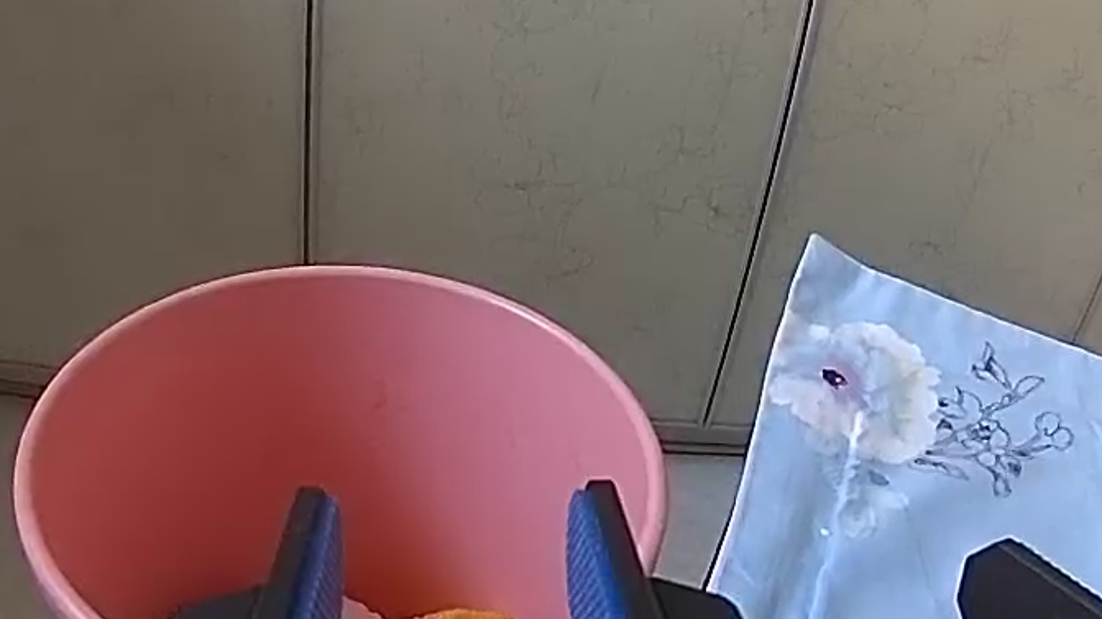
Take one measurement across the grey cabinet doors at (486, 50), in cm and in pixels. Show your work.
True span ≈ 38.4 cm
Edges: (320, 21), (784, 102)
Apparent span = √((784 - 320)² + (102 - 21)²) = 471 px
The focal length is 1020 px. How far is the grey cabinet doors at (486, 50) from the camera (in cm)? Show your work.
Distance = focal length · true span / apparent span = 1020 · 38.4 / 471 = 83.2 cm
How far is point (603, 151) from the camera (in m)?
0.834
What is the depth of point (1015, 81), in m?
0.782
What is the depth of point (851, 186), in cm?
84.4
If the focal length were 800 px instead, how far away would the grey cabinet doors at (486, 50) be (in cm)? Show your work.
Distance = focal length · true span / apparent span = 800 · 38.4 / 471 = 65.2 cm
